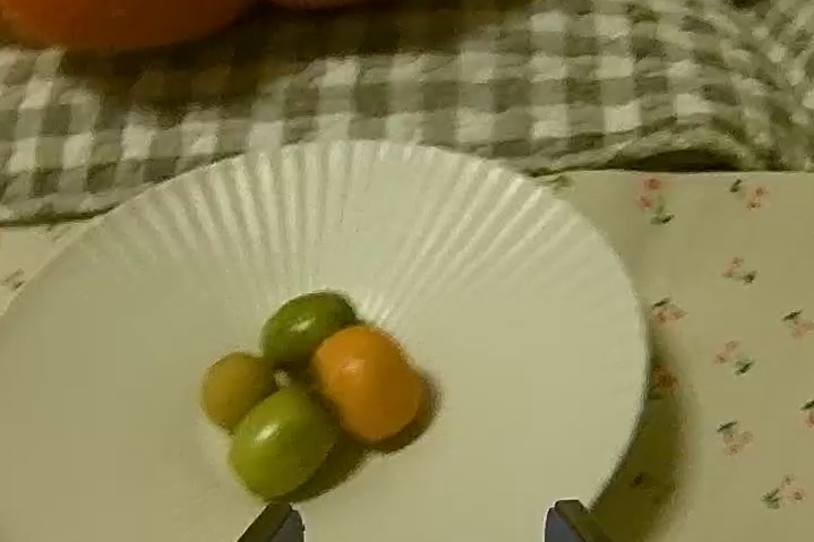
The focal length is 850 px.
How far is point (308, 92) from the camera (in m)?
0.356
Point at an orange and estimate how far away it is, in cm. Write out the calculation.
Pixel: (365, 372)
Endpoints: (336, 333), (400, 432)
Apparent span = √((400 - 336)² + (432 - 333)²) = 118 px
True span ≈ 3.4 cm
Depth = focal length · true span / apparent span = 850 · 3.4 / 118 = 24.5 cm
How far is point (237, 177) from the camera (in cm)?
31.4
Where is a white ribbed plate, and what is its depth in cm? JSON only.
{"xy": [87, 448], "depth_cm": 24.7}
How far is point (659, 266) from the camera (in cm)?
30.0
